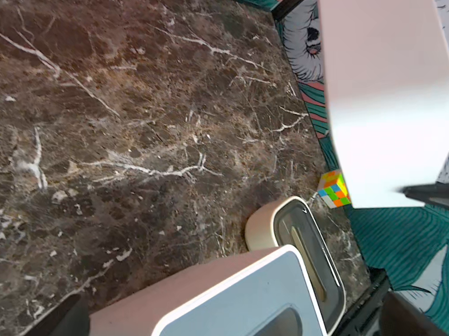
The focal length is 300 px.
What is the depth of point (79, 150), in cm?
38.0
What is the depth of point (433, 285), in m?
0.679
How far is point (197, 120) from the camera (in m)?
0.527
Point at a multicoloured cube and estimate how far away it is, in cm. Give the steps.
Position in the image: (331, 185)
Edges: (327, 173), (337, 206)
Size in the image = √((337 - 327)² + (206 - 173)²) = 34 px
True size ≈ 7.4 cm
Depth = focal length × true size / size in the image = 300 × 7.4 / 34 = 65.3 cm
